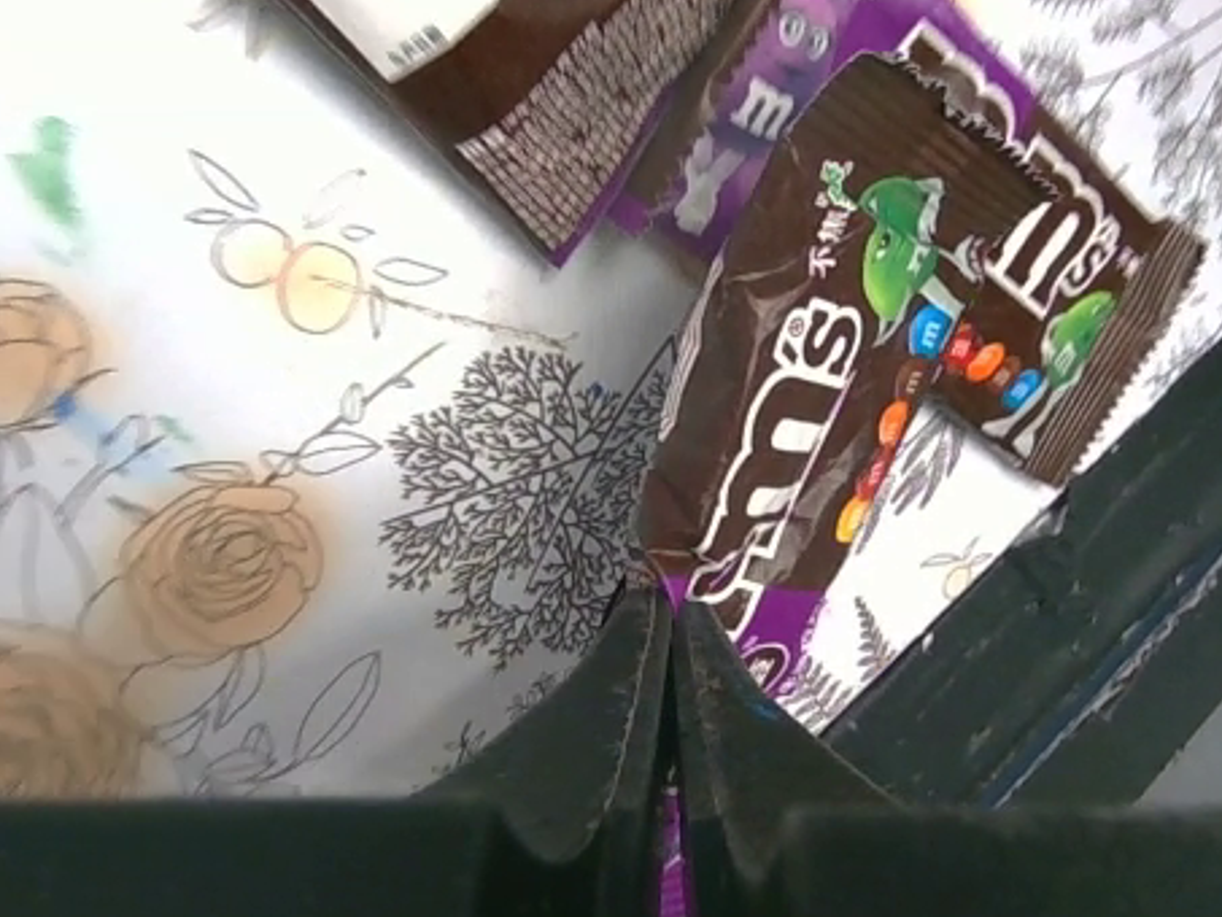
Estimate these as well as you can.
> Measure the brown packet located at <818, 327> for me, longest side. I need it in cm. Answer in JSON.
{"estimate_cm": 7.2}
> Report the depth value at the brown packet located at <818, 327>. I need it in cm. Answer in JSON.
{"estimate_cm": 13.6}
